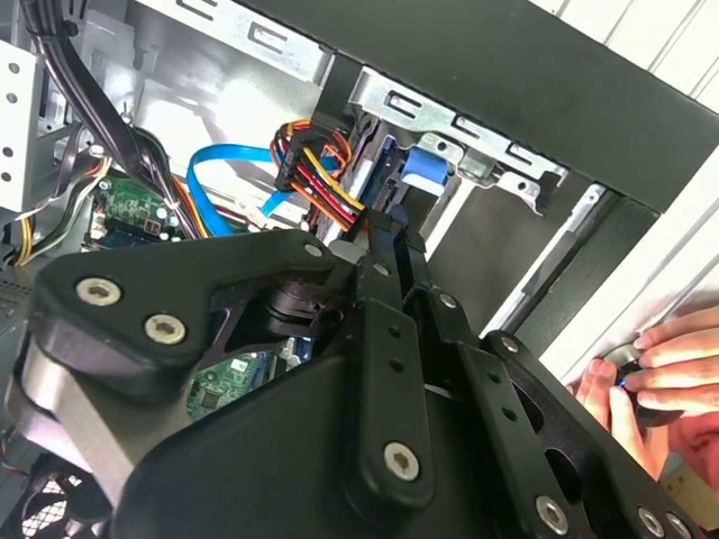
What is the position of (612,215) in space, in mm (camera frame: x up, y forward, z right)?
(19, 163, 94)

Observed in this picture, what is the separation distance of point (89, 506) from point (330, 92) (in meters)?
0.362

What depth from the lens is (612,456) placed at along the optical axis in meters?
0.090

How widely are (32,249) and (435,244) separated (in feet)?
1.011

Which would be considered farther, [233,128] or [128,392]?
[233,128]

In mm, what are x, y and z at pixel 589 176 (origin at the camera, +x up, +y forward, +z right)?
(32, 156, 82)

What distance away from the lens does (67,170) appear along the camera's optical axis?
0.243 meters

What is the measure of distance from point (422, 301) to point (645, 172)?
9.8 centimetres

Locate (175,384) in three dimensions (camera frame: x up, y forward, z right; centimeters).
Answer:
(-1.8, 6.8, -2.8)

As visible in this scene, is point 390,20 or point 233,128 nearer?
point 390,20

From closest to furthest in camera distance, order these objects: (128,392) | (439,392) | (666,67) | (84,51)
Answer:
(128,392), (439,392), (84,51), (666,67)

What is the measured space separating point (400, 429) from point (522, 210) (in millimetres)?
190

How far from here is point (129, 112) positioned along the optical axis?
247mm

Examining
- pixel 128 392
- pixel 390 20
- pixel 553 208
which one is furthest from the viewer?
pixel 553 208

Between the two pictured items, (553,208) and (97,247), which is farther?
(97,247)

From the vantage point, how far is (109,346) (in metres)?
0.063

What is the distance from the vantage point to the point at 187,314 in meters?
0.073

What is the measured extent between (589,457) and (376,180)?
0.124 metres

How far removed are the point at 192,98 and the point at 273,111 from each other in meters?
0.055

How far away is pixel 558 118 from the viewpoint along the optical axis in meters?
0.146

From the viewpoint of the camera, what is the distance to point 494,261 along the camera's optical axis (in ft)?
0.803

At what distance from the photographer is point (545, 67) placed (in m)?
0.138

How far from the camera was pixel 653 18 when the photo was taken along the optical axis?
0.286m
